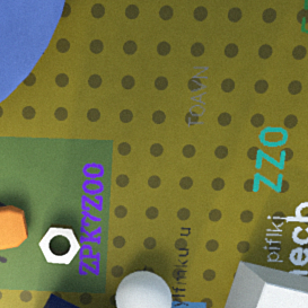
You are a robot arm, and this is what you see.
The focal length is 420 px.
**Question:** how far away is the nut at x=57, y=254 from the camera in this shot
Use a full sentence.
**Answer:** Relative to the camera, the nut at x=57, y=254 sits at a depth of 22.2 cm.

**Question:** Which is the far one, the spot at pixel x=288, y=112 or the ball at x=143, y=299? Use a full sentence.
**Answer:** Between the spot at pixel x=288, y=112 and the ball at x=143, y=299, the greater distance from the camera belongs to the spot at pixel x=288, y=112.

**Question:** What's the distance to the spot at pixel x=304, y=30 from the camera position? Use a full sentence.
**Answer:** From the look of it, the spot at pixel x=304, y=30 is 24.5 cm from the camera.

**Question:** Estimate depth: the spot at pixel x=227, y=63. Use a full sentence.
**Answer:** The estimated depth of the spot at pixel x=227, y=63 from the camera is 23.9 cm.

**Question:** Depth estimate for the spot at pixel x=84, y=104, please. Use a full sentence.
**Answer:** The camera sees the spot at pixel x=84, y=104 at a depth of 22.7 cm.

**Question:** What's the camera depth reading for the spot at pixel x=66, y=263? Use a full sentence.
**Answer:** The camera is separated from the spot at pixel x=66, y=263 by 23.1 cm.

**Question:** please estimate depth for the spot at pixel x=259, y=182
Use a full sentence.
**Answer:** Measured from the camera, the spot at pixel x=259, y=182 is 24.7 cm away.

**Question:** Where along the depth axis is the spot at pixel x=281, y=171, counting from the camera? Use a full sentence.
**Answer:** The spot at pixel x=281, y=171 sits 24.8 cm from the camera.

